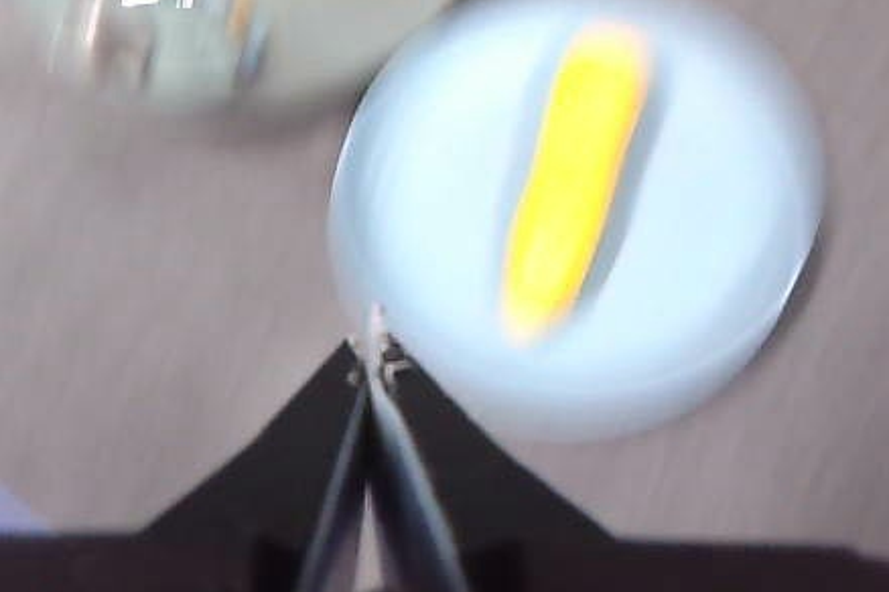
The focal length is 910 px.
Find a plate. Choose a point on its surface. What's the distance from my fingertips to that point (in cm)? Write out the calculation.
Where the fingertips would meet: pixel (370, 359), depth ≈ 13.4 cm
Plate: pixel (723, 290), depth ≈ 37.3 cm
Forward = object depth - fingertip depth = 37.3 - 13.4 = 23.9 cm
Right of the fingertips ≈ 14.3 cm
Down from the fingertips ≈ 1.8 cm
Distance = √(forward² + right² + down²) = √(23.9² + 14.3² + 1.8²) = 27.9 cm
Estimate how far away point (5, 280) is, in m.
0.44
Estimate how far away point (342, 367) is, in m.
0.12
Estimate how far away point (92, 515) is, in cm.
37.1
